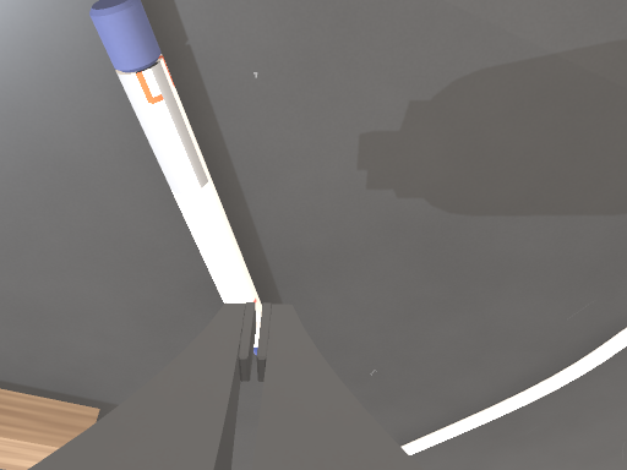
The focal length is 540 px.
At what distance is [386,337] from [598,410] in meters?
0.114

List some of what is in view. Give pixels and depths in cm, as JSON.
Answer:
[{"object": "pen", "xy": [174, 143], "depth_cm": 13.0}, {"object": "block", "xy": [37, 427], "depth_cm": 20.9}]

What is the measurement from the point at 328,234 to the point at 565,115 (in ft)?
0.237

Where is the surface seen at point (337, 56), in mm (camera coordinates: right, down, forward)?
(6, -42, 128)

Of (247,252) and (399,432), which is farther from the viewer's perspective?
(399,432)

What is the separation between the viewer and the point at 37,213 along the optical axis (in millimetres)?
156

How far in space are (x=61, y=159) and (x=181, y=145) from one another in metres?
0.037

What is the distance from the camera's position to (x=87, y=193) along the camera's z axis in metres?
0.152

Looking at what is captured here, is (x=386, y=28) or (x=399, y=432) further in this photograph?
(x=399, y=432)

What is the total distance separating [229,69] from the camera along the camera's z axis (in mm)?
129

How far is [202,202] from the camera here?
14.3cm

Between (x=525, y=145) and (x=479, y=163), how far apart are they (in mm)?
13

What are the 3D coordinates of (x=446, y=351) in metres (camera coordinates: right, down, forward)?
(0.051, 0.045, 0.207)

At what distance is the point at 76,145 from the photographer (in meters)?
0.142

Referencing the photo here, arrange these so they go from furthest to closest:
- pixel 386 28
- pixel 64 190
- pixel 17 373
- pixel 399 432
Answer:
pixel 399 432 > pixel 17 373 > pixel 64 190 > pixel 386 28

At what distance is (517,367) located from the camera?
0.216 meters

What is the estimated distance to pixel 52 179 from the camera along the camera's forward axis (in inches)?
5.85

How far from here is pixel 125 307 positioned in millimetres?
184
